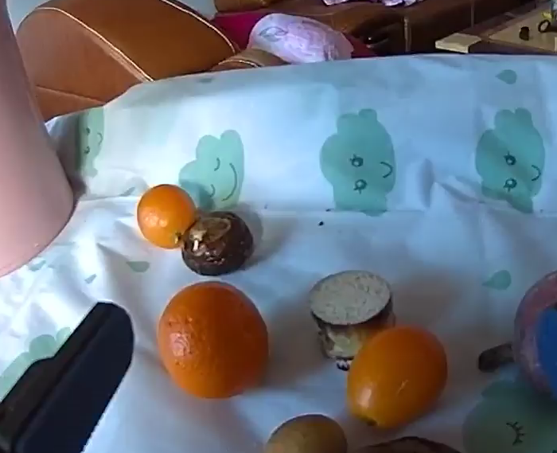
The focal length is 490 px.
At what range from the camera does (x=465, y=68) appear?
280mm

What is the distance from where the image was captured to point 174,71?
104.7 centimetres

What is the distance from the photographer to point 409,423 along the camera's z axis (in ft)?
0.548

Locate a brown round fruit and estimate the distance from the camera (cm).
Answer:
(306, 452), 14.5 cm

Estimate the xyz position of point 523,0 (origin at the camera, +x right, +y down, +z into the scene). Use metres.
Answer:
(1.734, -1.592, 2.880)

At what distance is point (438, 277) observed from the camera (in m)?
0.227

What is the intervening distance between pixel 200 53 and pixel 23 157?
2.883ft

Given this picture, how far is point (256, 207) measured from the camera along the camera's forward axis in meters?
0.301

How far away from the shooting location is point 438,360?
0.160m

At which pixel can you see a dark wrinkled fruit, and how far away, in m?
(216,243), 0.250 m

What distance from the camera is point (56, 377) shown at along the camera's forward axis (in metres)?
0.080

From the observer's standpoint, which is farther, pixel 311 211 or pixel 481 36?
pixel 481 36

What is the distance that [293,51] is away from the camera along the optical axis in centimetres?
123.9

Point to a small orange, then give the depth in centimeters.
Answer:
(165, 215), 27.0 centimeters

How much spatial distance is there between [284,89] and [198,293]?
16.9cm

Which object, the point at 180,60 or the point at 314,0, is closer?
the point at 180,60

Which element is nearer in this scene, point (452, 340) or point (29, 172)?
point (452, 340)

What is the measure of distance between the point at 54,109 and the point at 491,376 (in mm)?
1591

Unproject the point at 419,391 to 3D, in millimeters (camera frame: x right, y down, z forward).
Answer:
(47, 57, 155)

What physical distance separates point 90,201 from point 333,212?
0.179m
